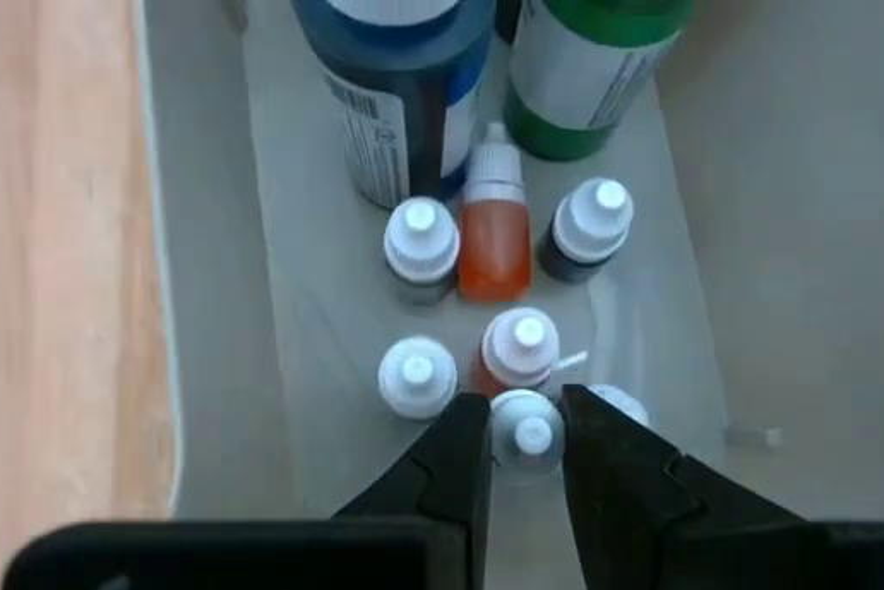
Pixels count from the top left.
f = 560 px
Query: Hauling the small white bottle at [417, 376] over to the green bottle at [591, 43], which side of the small white bottle at [417, 376] is the leading side, right or left?
Result: right
Query: To slide the green bottle at [591, 43] toward the small white bottle at [417, 376], which way do I push it, left or right, from the camera's view?
Result: left
Query: If objects were handed over in order from the top of the image to the bottom, which of the small white bottle at [417, 376] or the green bottle at [591, 43] would be handed over last?
Result: the small white bottle
